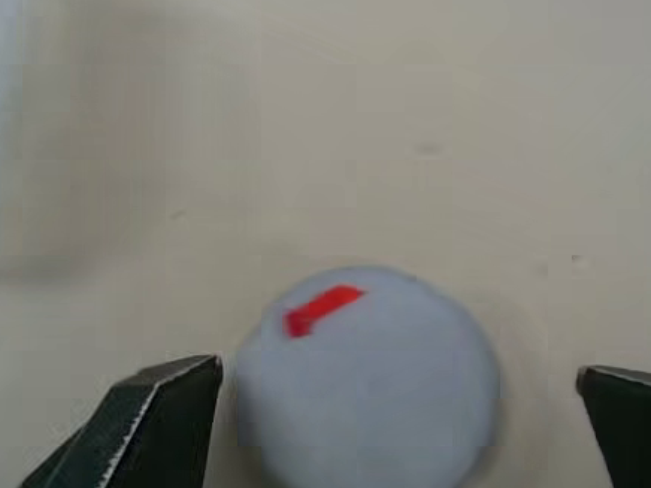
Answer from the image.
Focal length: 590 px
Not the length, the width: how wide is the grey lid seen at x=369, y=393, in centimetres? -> Approximately 4.9 cm.
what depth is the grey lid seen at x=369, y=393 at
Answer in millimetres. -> About 94 mm.
